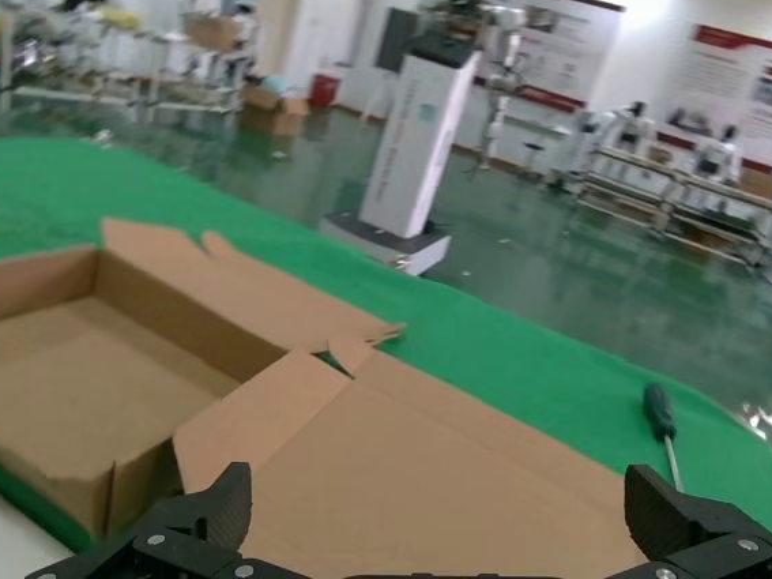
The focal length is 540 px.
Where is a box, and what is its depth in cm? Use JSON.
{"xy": [272, 115], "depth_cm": 536.8}
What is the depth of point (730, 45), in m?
5.58
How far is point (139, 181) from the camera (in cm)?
85.7
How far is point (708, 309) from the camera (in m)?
4.01
